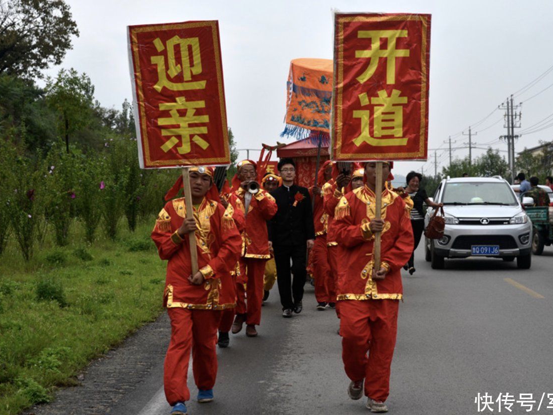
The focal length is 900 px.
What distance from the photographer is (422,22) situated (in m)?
6.91

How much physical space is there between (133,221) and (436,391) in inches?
749

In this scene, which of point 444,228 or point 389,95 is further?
point 444,228

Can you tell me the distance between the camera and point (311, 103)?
1388 cm

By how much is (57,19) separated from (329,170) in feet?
121

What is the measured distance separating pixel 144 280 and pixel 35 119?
28.7 metres

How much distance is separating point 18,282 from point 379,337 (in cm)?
804

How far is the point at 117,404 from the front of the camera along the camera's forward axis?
6798 mm

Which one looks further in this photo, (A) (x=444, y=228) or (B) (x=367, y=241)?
(A) (x=444, y=228)

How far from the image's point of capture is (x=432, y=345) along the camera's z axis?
9183 millimetres

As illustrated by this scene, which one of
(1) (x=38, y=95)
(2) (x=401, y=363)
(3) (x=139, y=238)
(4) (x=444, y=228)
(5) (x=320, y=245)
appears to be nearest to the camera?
(2) (x=401, y=363)

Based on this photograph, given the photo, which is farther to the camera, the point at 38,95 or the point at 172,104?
the point at 38,95

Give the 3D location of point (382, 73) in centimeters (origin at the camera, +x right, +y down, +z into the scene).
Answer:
(81, -103, 693)

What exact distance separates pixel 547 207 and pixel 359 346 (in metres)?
16.0

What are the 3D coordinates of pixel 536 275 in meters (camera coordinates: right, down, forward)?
(4.72, 1.24, 16.38)

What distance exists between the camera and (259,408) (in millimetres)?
6557

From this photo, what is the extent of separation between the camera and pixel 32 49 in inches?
1862

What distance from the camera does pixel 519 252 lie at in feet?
57.1

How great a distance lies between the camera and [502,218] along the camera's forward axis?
17.6 metres

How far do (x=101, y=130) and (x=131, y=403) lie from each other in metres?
51.4

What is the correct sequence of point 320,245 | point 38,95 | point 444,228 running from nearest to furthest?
point 320,245 < point 444,228 < point 38,95

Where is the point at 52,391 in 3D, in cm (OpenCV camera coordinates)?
(-178, 146, 720)

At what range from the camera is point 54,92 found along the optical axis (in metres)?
31.4
